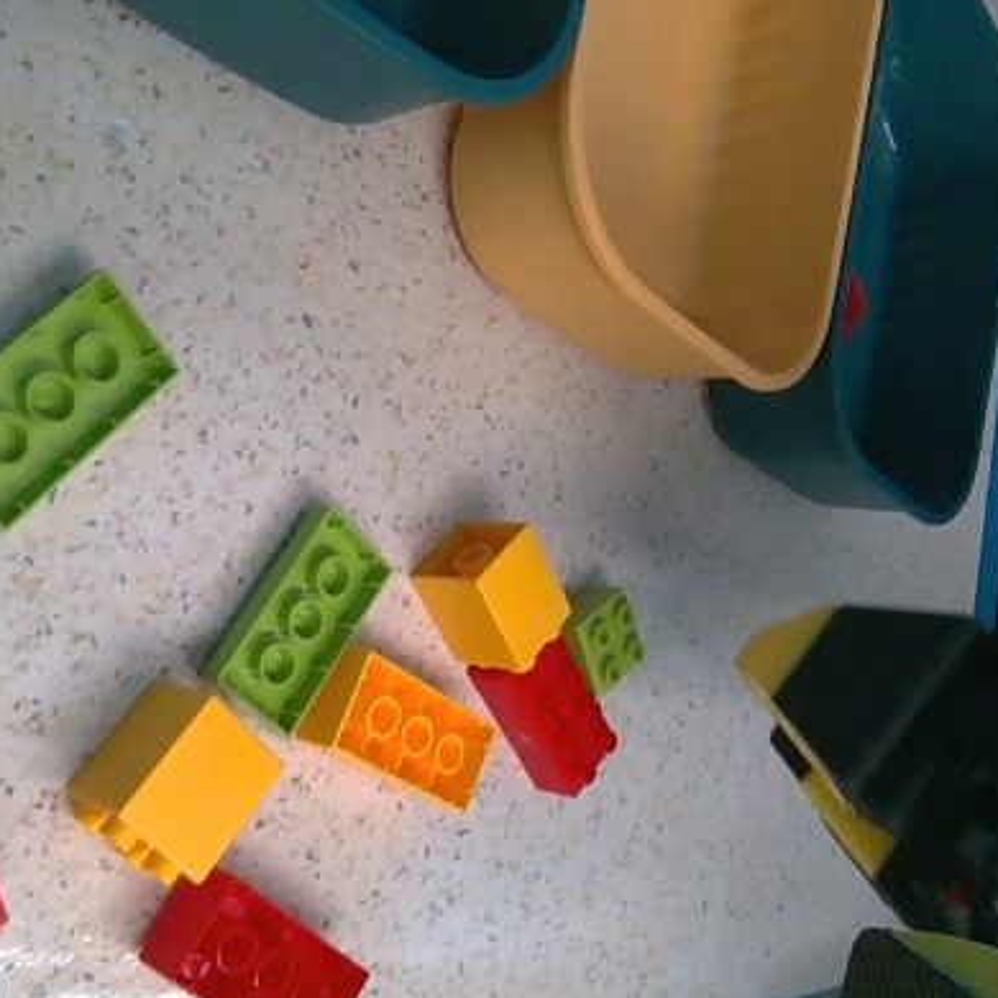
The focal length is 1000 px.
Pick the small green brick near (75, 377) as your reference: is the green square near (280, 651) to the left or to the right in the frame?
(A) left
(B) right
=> B
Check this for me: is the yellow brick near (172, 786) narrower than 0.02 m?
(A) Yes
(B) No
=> B
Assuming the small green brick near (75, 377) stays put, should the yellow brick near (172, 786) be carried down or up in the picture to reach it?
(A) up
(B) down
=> A
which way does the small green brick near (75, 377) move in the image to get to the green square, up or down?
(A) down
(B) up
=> A
